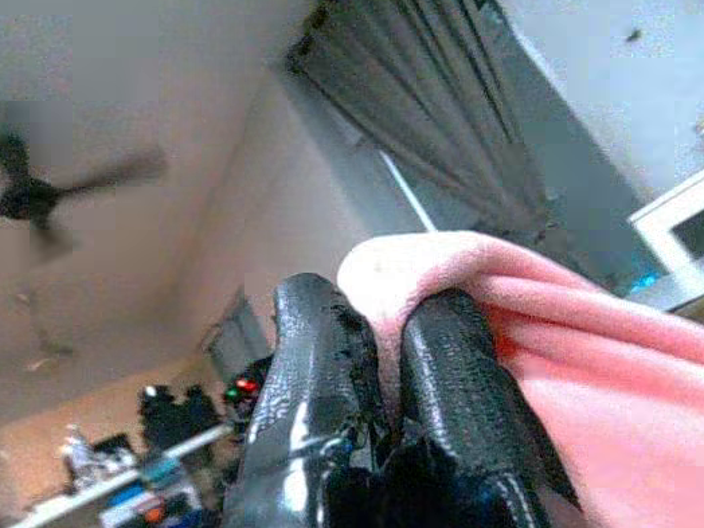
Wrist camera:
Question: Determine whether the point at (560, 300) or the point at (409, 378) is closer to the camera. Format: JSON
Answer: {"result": "point at (409, 378)"}

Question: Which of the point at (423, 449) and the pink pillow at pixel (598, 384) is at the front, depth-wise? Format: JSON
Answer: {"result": "point at (423, 449)"}

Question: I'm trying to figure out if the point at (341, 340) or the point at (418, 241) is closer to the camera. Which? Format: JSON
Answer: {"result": "point at (341, 340)"}

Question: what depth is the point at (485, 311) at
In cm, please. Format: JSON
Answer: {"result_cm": 9.4}

